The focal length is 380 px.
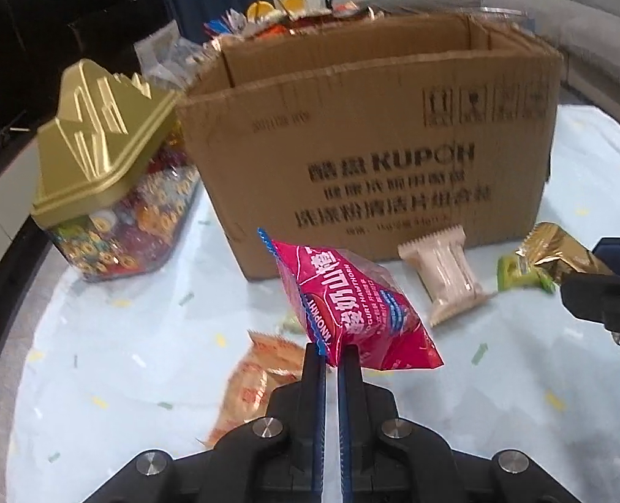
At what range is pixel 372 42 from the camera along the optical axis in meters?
0.29

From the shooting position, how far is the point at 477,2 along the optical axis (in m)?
1.45

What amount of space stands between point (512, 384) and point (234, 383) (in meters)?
0.16

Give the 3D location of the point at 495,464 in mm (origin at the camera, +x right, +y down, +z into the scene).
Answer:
(37, 43, 61)

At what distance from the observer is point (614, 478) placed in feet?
0.41

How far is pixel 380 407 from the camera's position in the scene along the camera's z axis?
8.9cm

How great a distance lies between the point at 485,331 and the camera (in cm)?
21.9

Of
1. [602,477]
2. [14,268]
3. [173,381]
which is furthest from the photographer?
[14,268]

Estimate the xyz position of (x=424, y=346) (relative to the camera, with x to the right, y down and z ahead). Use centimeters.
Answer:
(4.4, 3.6, 13.7)

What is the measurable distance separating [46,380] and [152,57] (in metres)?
0.45

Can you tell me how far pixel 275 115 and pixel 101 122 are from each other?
199 mm

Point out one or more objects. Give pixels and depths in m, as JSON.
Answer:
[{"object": "orange biscuit bag", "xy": [256, 385], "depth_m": 0.188}, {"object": "pink snack bag", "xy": [357, 312], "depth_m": 0.116}, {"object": "cardboard box", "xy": [372, 162], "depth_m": 0.217}, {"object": "candy jar", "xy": [115, 186], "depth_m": 0.269}, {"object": "pale pink wafer pack", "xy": [449, 281], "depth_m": 0.224}]

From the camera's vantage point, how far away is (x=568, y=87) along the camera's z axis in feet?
3.51

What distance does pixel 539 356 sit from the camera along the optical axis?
0.20m

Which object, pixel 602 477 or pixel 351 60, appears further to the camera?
pixel 351 60

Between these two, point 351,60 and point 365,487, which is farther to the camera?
point 351,60

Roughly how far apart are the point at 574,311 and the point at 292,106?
167 mm

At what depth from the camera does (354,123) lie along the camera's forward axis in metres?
0.20
